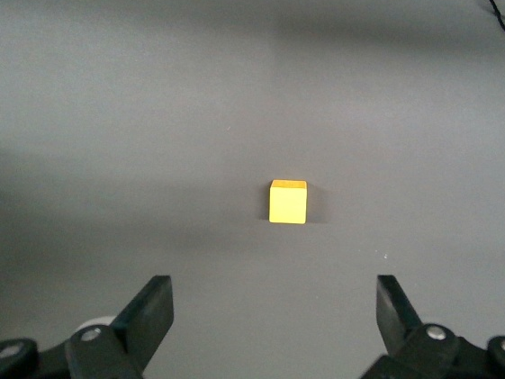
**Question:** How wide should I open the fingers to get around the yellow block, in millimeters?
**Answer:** Roughly 53 mm

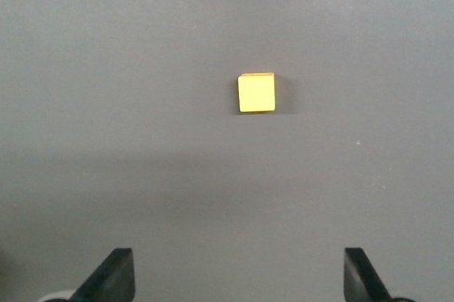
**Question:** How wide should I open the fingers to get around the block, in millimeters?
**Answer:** Roughly 53 mm

